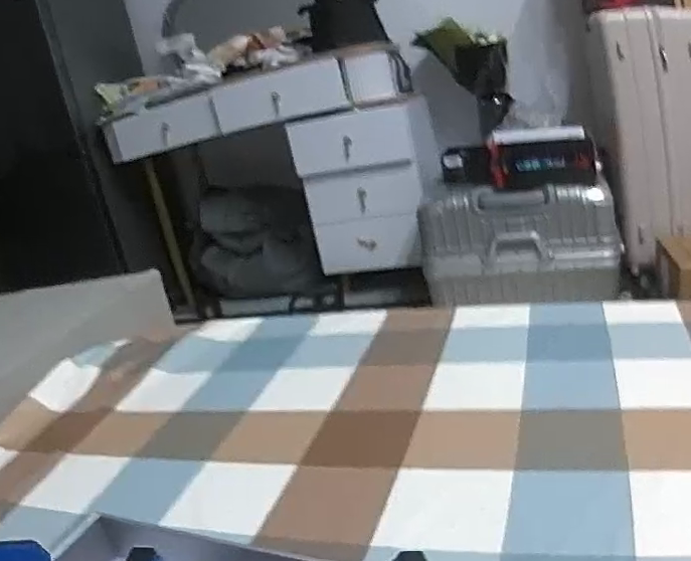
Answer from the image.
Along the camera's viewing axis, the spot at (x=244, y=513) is 322 mm out.
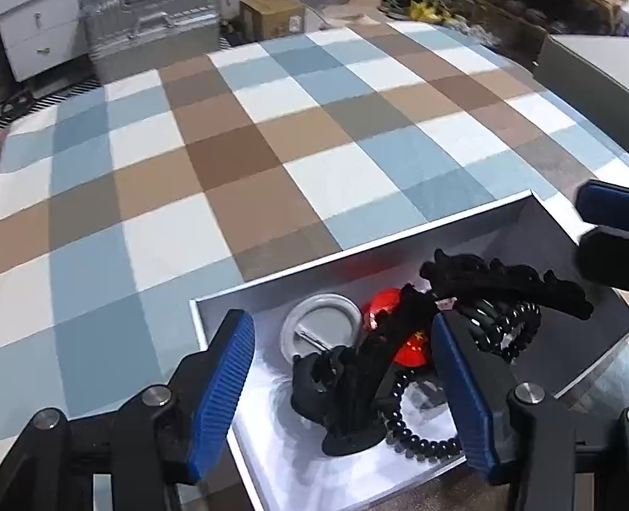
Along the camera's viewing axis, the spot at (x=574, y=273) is 175 mm out.
